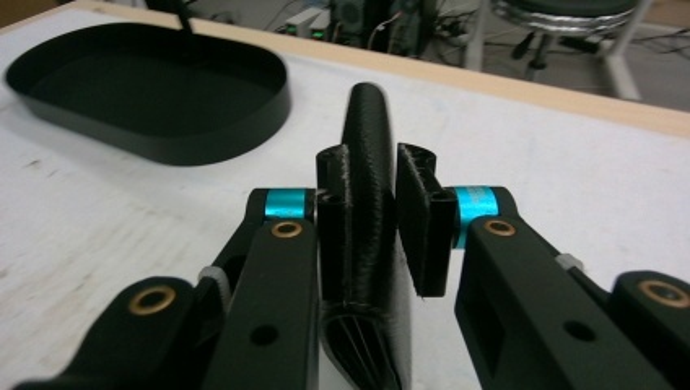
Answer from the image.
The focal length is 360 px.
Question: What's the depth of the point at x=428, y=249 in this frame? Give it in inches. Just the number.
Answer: 3.5

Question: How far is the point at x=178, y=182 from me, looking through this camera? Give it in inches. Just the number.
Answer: 10.5

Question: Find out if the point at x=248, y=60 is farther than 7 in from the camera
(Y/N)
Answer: Y.

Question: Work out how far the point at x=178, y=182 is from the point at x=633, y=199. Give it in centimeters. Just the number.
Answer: 32.5

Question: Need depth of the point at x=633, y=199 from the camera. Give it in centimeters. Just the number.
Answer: 24.0

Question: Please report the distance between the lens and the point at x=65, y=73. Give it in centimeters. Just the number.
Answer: 39.1

